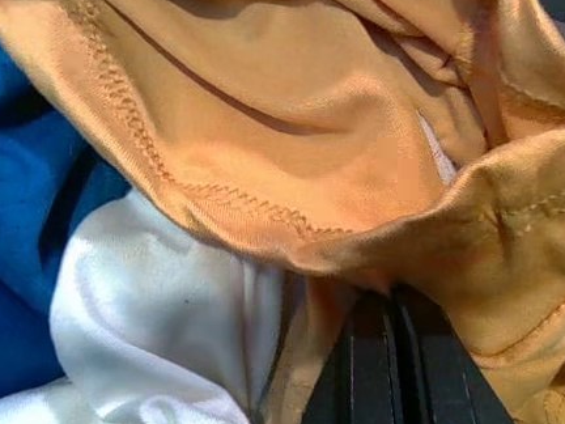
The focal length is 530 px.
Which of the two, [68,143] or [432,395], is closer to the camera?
[432,395]

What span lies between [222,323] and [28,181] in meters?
0.048

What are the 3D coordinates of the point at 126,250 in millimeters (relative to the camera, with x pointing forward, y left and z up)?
(111, 31, -8)

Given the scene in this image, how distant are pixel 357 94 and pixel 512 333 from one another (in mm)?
65

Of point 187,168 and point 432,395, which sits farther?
point 187,168

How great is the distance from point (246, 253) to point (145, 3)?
62 mm

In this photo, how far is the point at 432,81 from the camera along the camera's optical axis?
5.18 inches

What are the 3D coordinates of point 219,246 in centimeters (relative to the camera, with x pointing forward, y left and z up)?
(11.3, 1.3, -0.7)

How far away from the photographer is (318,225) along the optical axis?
0.376 ft

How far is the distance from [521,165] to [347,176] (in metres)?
0.044

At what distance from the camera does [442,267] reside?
0.331 feet

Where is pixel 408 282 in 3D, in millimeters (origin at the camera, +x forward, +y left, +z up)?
(104, -25, -14)

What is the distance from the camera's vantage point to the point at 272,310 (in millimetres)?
115

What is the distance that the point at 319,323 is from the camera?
10.9 cm

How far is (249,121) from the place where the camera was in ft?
0.427

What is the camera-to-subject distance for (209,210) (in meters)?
0.114

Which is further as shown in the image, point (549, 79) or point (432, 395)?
point (549, 79)

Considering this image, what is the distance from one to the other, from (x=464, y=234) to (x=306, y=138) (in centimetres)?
4.8

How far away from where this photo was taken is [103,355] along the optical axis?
0.360 ft

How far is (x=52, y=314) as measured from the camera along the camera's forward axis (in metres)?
0.106

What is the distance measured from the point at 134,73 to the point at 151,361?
63 mm
